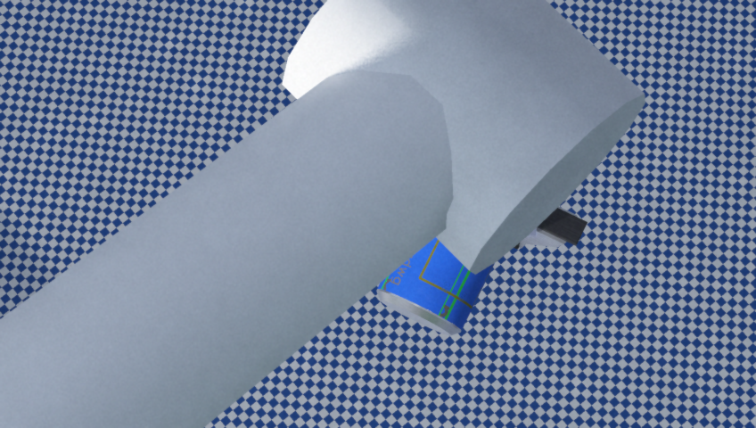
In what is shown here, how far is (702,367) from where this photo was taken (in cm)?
204.9

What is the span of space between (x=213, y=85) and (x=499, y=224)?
4.991ft

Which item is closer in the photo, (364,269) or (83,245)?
(364,269)

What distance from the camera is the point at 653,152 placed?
6.955ft

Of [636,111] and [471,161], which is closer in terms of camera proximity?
[471,161]

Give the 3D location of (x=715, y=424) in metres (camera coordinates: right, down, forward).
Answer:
(0.396, 0.247, 2.031)

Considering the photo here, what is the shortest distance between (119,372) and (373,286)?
0.112 meters

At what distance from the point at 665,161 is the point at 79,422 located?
1.608 meters

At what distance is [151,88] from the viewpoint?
2.139 m

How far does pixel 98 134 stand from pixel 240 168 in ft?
4.994

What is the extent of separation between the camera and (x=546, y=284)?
2.075m

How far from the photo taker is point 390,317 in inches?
81.25

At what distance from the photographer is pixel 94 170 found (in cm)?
211.1

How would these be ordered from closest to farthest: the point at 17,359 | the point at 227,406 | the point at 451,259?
the point at 17,359 → the point at 227,406 → the point at 451,259

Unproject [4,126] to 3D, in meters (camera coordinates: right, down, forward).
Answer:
(-0.459, -0.108, 2.126)

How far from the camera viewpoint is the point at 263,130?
652 mm

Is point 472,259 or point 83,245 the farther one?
point 83,245

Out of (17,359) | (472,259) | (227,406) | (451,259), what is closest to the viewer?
(17,359)

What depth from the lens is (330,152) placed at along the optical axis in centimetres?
63.4

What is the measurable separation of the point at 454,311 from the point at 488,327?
1109mm

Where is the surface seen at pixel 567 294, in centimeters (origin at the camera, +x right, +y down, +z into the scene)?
(22.7, 9.7, 207.2)

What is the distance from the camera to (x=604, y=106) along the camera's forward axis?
65.1 cm

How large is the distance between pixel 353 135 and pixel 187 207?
2.64 inches
